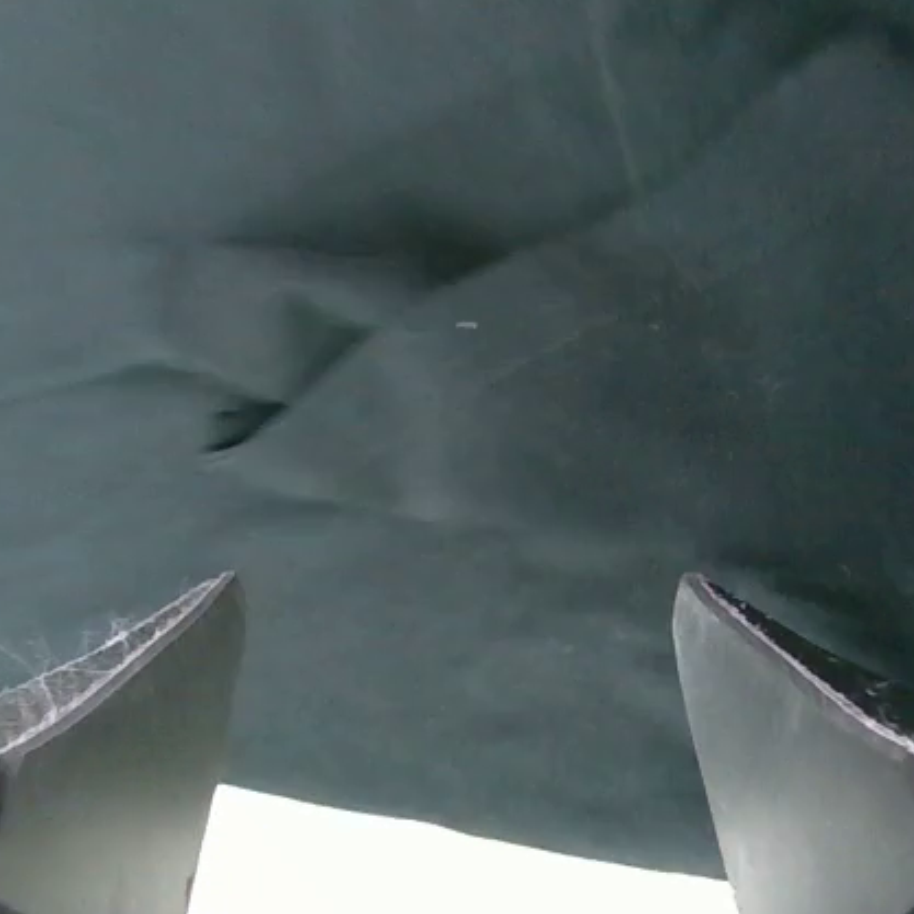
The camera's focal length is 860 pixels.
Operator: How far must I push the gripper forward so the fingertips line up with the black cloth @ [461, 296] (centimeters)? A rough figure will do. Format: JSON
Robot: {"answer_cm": 7}
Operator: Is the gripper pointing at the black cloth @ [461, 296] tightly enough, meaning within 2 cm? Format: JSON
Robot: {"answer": true}
